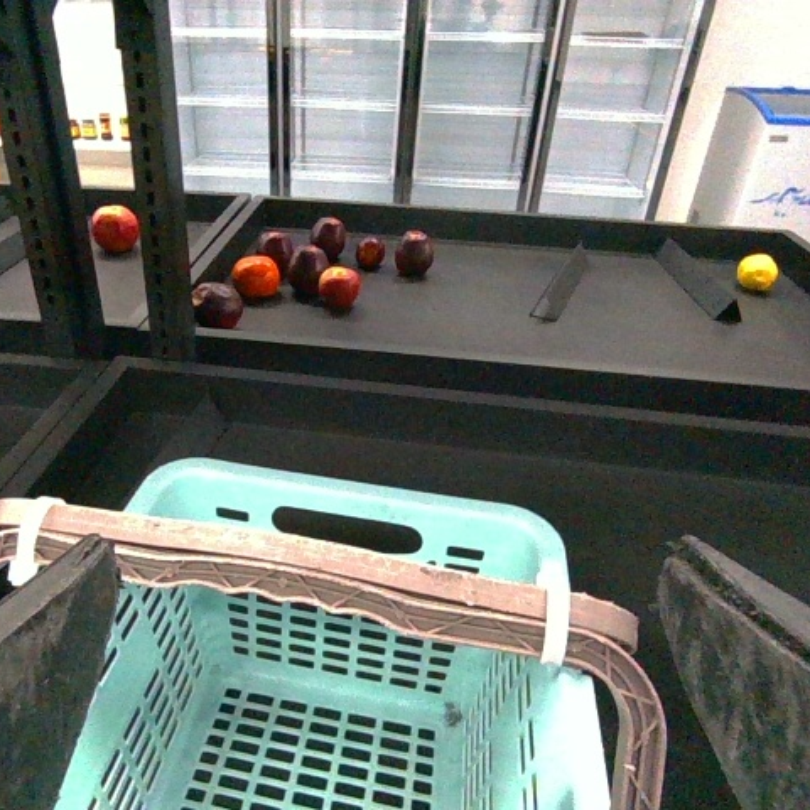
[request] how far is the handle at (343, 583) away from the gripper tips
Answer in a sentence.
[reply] Distance from the claw tips to the handle at (343, 583) is estimated at 155 mm.
